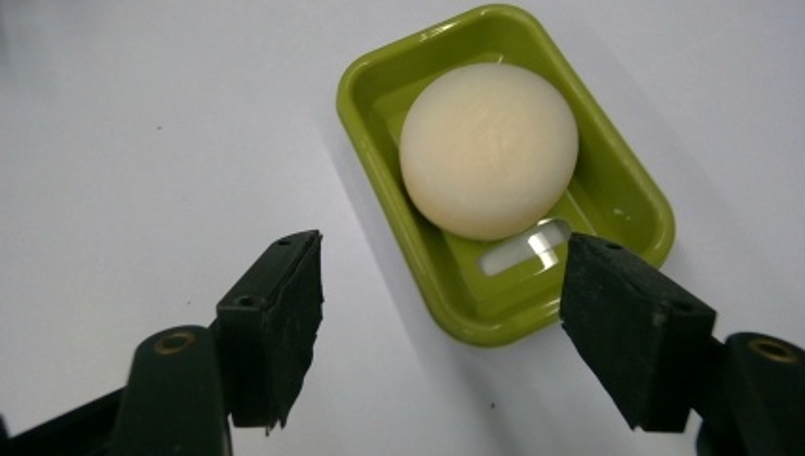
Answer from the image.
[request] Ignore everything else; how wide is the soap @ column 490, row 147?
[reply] Roughly 6.6 centimetres
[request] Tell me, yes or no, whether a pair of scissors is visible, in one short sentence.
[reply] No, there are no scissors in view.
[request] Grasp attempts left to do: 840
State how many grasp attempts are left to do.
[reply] 840 grasp attempts
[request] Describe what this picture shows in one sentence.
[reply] A gripper with two dark jaws is over a white surface, near a green dish holding a smooth, rounded, cream-coloured object.
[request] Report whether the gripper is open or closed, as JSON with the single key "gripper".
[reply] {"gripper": "open"}
